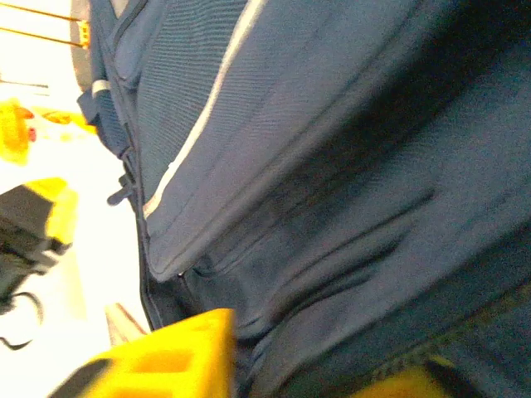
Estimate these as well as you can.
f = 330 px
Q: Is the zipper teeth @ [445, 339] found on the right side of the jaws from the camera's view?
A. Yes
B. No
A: A
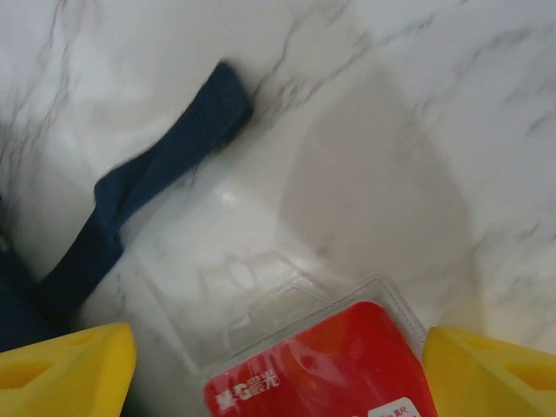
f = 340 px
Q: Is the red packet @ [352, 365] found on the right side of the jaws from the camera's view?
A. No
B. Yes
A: B
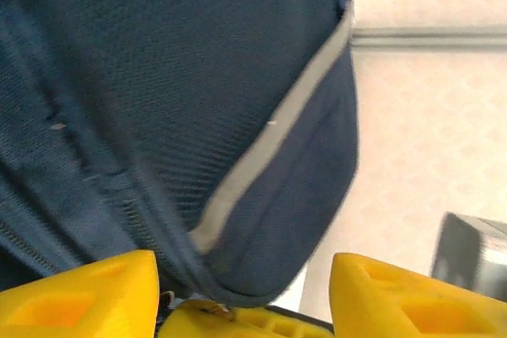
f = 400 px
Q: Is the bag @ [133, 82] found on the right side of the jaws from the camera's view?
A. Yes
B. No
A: B
